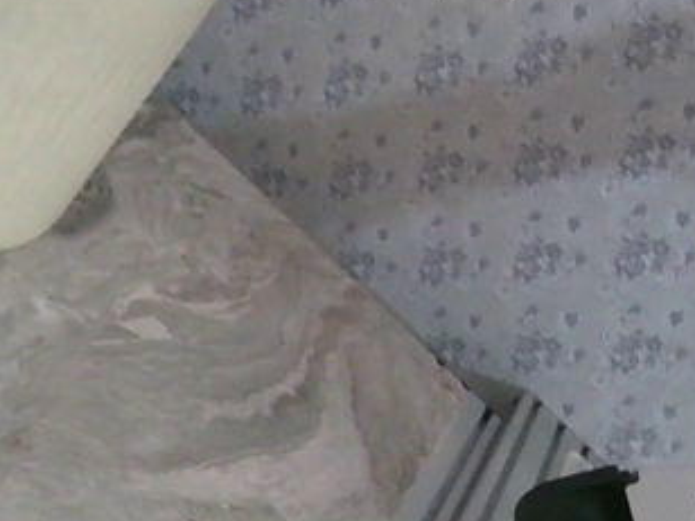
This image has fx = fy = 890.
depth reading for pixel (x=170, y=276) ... 61.8 centimetres.
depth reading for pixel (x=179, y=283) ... 61.7 centimetres.
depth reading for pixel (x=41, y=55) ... 41.8 centimetres.
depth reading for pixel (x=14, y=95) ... 43.2 centimetres.
